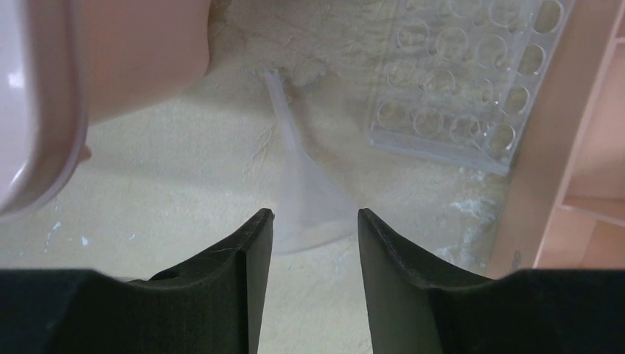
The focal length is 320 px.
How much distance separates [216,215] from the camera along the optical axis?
0.725ft

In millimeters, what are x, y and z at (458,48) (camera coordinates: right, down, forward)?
(79, -76, 180)

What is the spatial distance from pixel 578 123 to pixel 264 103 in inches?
6.48

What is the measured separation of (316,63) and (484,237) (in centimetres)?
16.0

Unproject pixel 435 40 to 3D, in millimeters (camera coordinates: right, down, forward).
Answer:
(66, -80, 179)

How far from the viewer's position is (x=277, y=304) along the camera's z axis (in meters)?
0.243

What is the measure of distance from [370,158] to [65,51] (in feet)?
0.548

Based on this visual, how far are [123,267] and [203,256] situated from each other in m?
0.191

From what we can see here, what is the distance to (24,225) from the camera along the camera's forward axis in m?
0.231

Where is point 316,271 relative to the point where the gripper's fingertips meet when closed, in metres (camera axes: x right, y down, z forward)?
(0.000, 0.050, 0.082)

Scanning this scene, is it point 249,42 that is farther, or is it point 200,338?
point 249,42

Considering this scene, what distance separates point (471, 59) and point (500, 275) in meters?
0.137

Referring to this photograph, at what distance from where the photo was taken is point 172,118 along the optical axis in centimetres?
20.1

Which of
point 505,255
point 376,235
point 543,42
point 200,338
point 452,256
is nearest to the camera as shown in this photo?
point 200,338

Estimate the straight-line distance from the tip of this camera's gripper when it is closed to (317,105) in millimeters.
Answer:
76

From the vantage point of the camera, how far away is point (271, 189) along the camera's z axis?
0.213 metres

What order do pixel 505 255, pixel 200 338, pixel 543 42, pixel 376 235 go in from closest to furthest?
pixel 200 338, pixel 376 235, pixel 543 42, pixel 505 255

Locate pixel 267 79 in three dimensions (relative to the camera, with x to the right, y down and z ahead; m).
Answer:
(-0.031, -0.061, 0.191)

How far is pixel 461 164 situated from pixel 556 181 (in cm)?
5.2

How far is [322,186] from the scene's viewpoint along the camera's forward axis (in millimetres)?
211

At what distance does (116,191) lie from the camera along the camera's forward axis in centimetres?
21.9

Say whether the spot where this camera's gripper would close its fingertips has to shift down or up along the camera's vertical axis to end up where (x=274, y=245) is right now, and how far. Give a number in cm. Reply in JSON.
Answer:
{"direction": "down", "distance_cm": 3.0}

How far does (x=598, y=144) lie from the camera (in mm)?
165

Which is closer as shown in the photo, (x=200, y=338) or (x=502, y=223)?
(x=200, y=338)

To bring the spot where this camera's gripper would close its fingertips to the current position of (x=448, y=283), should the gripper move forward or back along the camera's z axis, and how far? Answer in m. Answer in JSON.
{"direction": "back", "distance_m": 0.084}

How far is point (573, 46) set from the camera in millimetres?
160

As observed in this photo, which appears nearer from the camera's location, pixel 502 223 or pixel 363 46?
pixel 363 46
